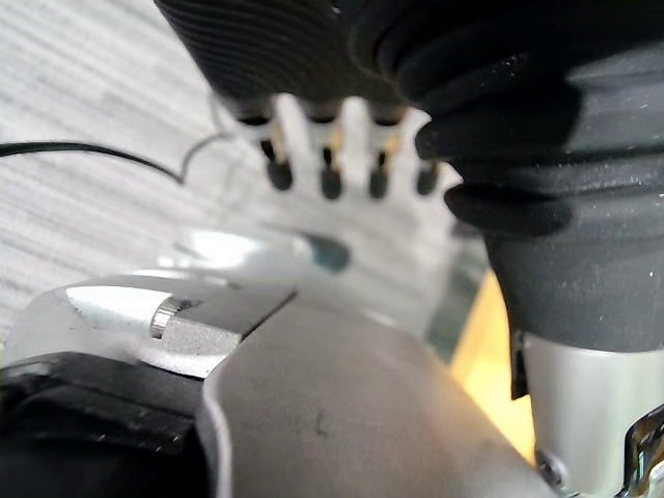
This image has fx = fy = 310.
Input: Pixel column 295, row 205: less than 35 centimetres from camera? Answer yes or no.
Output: no
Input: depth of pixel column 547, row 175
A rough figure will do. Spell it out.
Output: six centimetres
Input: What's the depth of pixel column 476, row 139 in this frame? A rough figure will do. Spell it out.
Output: six centimetres
